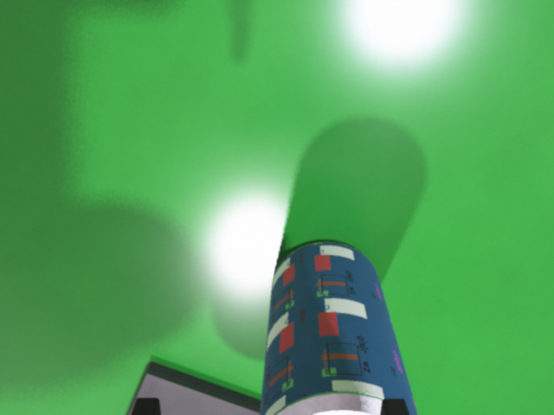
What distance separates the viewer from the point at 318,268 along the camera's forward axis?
0.802 feet

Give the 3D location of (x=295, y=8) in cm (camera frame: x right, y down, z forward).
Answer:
(0.9, -9.6, 22.3)

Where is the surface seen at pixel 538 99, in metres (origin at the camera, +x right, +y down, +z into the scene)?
(0.134, -0.055, 0.236)

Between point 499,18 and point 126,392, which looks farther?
point 126,392

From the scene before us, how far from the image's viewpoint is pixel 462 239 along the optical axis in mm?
270

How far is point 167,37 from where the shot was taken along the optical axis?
9.08 inches

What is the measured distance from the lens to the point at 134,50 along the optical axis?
0.234m

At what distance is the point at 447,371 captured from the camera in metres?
0.312

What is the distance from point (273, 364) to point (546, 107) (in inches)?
7.40

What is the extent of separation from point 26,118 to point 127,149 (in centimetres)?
5.6

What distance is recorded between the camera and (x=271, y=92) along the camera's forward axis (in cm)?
24.0

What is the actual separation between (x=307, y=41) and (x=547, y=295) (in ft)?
0.692

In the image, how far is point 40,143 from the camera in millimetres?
256

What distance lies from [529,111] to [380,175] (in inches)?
3.20

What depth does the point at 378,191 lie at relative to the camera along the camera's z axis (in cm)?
26.0

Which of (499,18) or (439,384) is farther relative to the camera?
(439,384)

